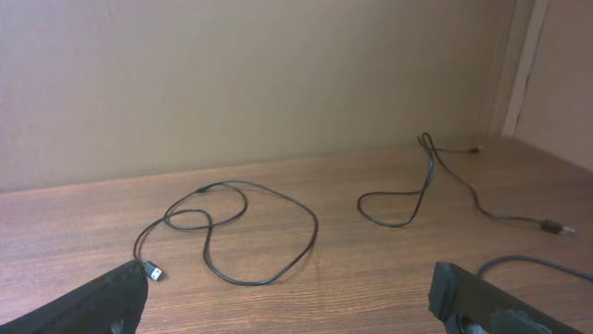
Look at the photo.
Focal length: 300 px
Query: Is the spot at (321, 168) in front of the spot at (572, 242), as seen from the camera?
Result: no
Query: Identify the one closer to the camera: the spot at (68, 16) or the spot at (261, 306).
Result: the spot at (261, 306)
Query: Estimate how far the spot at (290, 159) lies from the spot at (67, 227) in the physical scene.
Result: 16.0 in
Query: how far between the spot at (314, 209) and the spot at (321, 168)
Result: 5.5 in
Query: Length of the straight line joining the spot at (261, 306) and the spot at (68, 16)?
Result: 22.0 in
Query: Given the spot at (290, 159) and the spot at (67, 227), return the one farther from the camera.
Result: the spot at (290, 159)
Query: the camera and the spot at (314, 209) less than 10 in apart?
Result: no
